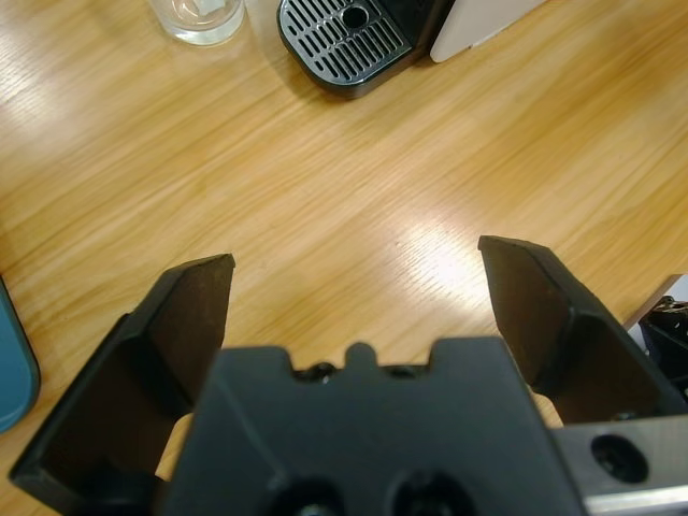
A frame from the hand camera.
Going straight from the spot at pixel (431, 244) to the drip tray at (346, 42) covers 15.9 cm.
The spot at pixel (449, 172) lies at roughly 25.9 cm from the camera.
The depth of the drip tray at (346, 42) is 22.7 cm.
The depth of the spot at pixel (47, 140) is 21.8 cm.
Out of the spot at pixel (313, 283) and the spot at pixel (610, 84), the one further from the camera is the spot at pixel (610, 84).
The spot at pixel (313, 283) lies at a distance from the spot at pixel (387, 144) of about 12.4 cm.
